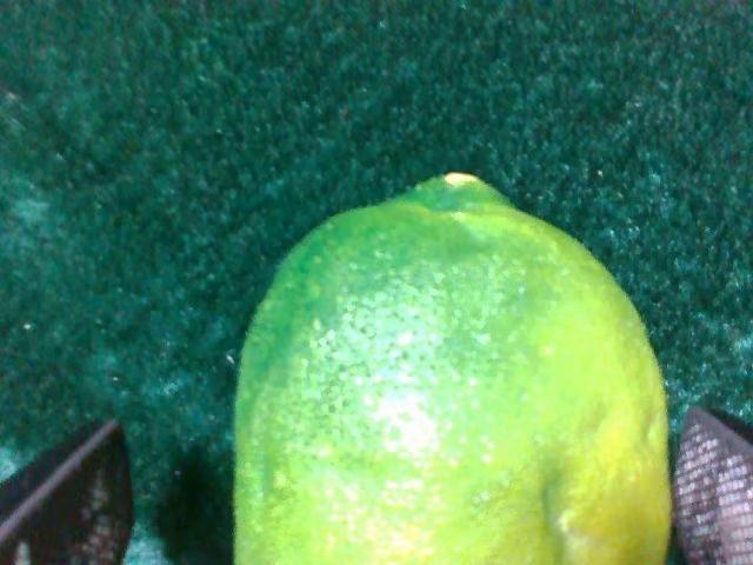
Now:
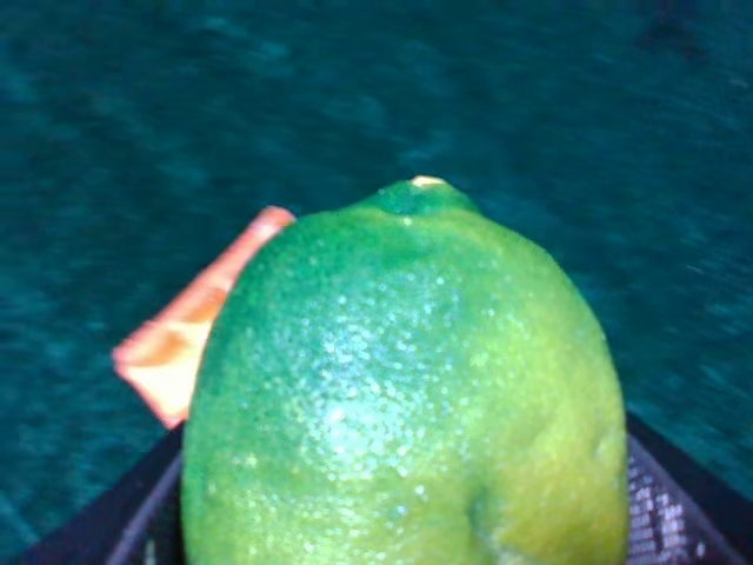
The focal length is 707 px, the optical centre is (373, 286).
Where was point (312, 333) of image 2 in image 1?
moved
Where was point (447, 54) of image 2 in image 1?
out of view
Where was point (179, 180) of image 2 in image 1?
out of view
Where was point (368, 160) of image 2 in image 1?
out of view
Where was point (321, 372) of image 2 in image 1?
moved
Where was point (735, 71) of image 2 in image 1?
out of view
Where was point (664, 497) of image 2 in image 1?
moved
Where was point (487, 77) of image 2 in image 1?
out of view
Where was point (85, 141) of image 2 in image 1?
out of view
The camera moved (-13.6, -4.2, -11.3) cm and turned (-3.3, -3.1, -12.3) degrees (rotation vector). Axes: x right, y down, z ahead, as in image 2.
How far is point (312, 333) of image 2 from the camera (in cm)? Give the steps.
In image 1: it moved, so can't triangulate
Depth by eye ≈ 8.3 cm
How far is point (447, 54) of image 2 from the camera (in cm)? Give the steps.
In image 1: out of view, so can't triangulate
Depth by eye ≈ 26.1 cm
